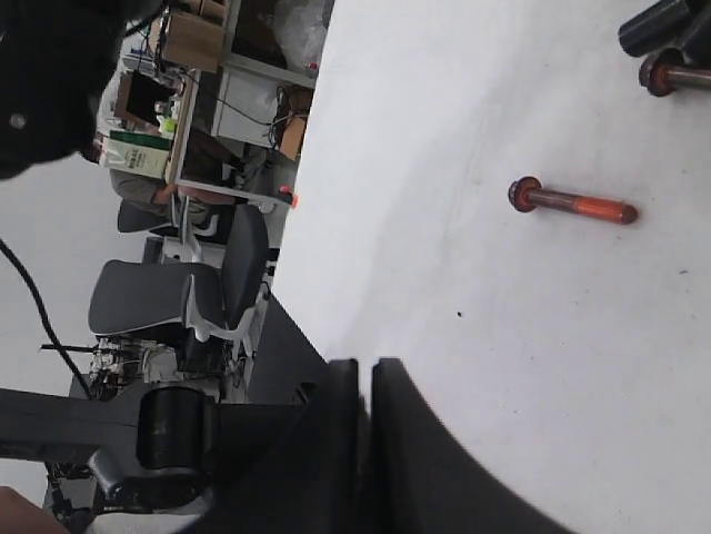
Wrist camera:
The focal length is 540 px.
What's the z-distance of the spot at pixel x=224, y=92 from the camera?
2.49 meters.
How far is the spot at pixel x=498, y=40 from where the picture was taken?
0.36 meters.
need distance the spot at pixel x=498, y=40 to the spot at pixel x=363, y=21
0.26 meters.
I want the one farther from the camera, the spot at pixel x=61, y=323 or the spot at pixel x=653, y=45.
The spot at pixel x=61, y=323.
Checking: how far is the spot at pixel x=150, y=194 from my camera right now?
2.79 meters.
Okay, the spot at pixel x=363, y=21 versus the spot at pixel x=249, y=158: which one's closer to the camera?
The spot at pixel x=363, y=21.
